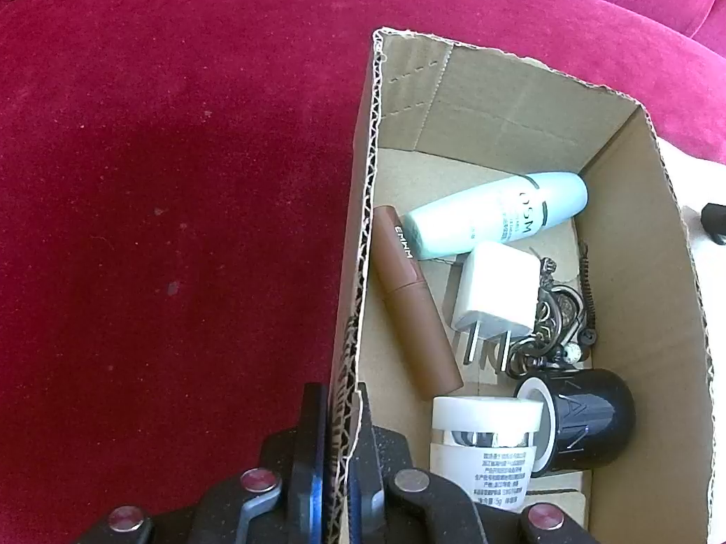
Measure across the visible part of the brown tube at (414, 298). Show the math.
Actual size: about 1.6 cm
Endpoints: (387, 309), (430, 293)
Size in the image = sqrt((430 - 387)^2 + (309 - 293)^2) = 46 px
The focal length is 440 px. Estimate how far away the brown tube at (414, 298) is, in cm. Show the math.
Depth = focal length * actual size / size in the image = 440 * 1.6 / 46 = 15.3 cm
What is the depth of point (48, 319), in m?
0.157
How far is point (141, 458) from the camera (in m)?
0.140
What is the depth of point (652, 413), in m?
0.118
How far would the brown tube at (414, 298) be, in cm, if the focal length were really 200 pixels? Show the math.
Depth = focal length * actual size / size in the image = 200 * 1.6 / 46 = 7.0 cm
